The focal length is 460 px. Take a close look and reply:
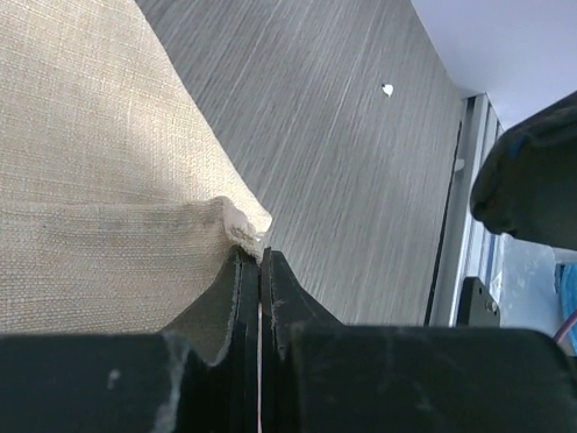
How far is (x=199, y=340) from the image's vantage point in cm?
7.4

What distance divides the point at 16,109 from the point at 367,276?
208 millimetres

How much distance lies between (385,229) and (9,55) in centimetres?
23.3

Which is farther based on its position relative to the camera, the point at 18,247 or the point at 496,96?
the point at 496,96

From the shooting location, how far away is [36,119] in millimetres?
131

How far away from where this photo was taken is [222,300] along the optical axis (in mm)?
96

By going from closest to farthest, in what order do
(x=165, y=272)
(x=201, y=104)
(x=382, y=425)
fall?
(x=382, y=425), (x=165, y=272), (x=201, y=104)

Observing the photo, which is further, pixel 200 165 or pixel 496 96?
pixel 496 96

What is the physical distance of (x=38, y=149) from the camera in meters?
0.13

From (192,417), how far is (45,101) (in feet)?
0.41

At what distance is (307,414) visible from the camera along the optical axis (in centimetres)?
3.2

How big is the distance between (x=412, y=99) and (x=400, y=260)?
0.13m

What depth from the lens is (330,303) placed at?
24.8 centimetres

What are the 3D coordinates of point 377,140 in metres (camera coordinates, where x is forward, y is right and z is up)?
(0.304, 0.059, 0.051)

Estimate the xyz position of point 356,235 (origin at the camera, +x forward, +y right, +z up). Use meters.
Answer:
(0.274, 0.040, -0.011)

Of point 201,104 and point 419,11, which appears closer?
point 201,104

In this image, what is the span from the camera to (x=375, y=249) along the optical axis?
28.9 cm

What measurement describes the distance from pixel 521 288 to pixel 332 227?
0.34 metres

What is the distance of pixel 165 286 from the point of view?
15.9 cm

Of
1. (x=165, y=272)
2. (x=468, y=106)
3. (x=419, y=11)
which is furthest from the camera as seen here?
(x=468, y=106)

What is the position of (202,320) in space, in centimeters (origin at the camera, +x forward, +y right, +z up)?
(8.5, -1.6, -1.9)

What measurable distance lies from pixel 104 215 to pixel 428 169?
0.913 feet

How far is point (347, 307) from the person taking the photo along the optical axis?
0.853 feet
